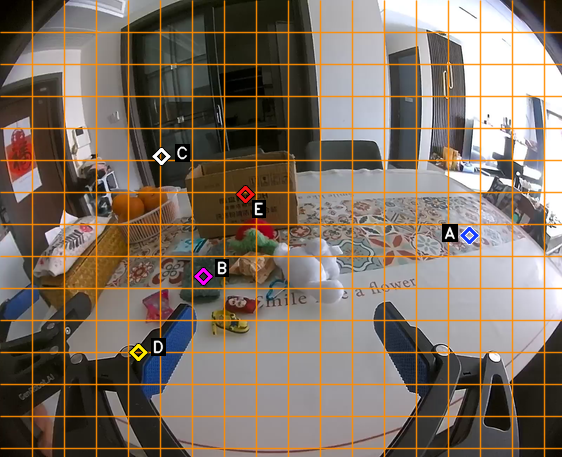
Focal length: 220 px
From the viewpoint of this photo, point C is 1594mm away.
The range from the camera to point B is 354mm.
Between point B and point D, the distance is 304mm.
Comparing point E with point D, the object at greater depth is point E.
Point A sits 410mm from the camera.
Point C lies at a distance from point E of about 1678mm.
